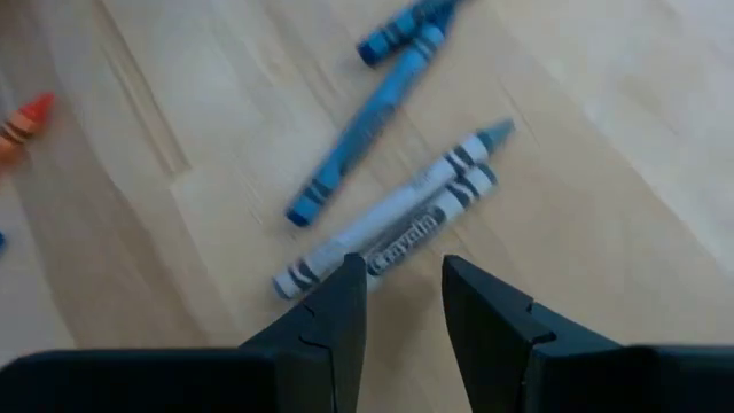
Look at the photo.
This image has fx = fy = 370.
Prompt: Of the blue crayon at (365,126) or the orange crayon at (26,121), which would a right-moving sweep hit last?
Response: the blue crayon

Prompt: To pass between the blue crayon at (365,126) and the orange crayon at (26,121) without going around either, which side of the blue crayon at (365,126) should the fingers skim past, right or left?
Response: left

